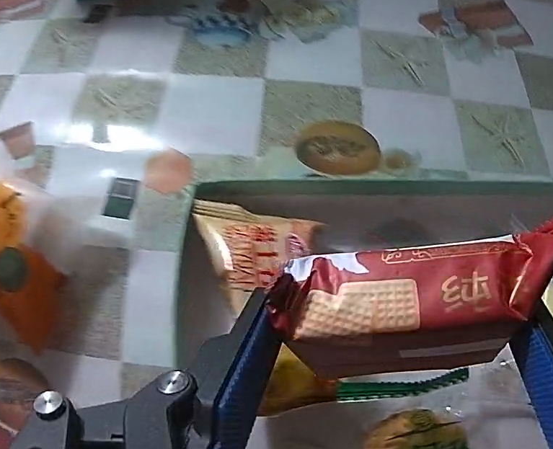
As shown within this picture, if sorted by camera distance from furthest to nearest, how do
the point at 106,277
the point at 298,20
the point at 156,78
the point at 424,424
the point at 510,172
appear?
the point at 298,20 → the point at 156,78 → the point at 510,172 → the point at 106,277 → the point at 424,424

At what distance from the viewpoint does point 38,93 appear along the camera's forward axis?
0.28 metres

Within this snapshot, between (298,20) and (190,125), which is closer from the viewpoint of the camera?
(190,125)

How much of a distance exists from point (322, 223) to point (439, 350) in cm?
14.5

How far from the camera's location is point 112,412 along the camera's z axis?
80mm

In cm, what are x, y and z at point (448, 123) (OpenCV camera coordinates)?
(11.7, -6.9, 28.1)

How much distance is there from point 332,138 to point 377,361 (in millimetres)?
187

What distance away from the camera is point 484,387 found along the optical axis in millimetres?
210

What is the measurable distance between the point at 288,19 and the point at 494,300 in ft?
0.96

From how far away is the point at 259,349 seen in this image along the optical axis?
100 mm

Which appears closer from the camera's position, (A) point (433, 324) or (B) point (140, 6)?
(A) point (433, 324)

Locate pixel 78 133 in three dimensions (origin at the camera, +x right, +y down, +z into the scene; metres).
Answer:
(-0.135, -0.055, 0.271)

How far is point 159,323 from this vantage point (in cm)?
22.6

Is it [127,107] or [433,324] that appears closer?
[433,324]

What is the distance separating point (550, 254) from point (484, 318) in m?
0.02

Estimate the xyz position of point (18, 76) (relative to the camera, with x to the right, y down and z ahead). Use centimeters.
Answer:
(-21.0, -10.5, 29.1)

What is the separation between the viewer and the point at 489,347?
0.326 ft

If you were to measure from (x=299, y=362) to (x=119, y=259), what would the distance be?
0.12 meters

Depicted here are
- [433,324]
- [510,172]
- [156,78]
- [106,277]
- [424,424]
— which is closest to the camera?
[433,324]

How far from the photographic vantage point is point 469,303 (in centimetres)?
8.8

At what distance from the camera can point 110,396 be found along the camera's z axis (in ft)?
0.69

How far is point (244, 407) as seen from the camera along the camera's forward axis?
8.7cm

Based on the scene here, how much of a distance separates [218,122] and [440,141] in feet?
0.48
